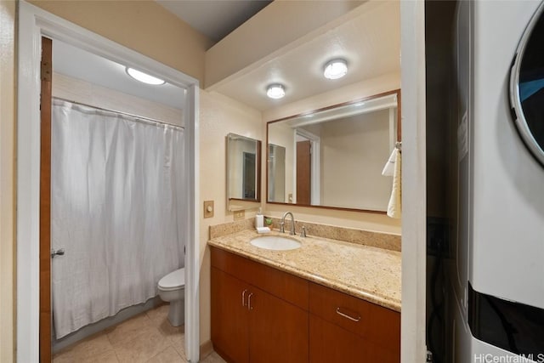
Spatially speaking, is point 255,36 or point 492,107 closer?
point 492,107

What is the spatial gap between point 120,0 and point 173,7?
0.30m

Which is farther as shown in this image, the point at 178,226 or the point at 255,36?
the point at 178,226

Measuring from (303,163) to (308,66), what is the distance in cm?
75

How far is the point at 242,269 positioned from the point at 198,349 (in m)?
0.77

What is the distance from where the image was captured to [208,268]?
1.53m

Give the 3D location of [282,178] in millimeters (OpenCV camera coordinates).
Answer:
(101, -32, 1866)

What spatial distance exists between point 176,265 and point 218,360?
1.19m

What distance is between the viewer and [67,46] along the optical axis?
135 cm

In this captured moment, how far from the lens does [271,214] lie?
6.31 ft

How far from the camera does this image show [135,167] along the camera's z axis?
2033 mm

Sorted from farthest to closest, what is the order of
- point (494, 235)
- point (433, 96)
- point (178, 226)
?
point (178, 226)
point (433, 96)
point (494, 235)

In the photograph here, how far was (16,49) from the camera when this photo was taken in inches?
31.0

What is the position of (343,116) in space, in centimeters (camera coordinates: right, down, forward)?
(56, -50, 153)

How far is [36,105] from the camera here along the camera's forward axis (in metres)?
0.83

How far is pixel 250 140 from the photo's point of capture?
191 centimetres

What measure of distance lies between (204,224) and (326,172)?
106 centimetres

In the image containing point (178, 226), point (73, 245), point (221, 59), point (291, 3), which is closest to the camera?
point (291, 3)

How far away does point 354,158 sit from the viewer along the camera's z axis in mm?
1486

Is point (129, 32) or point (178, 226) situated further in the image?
point (178, 226)

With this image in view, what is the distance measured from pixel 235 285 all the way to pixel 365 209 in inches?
40.9

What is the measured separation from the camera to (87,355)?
1506mm

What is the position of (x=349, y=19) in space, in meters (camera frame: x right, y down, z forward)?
(0.35, -0.73, 0.89)
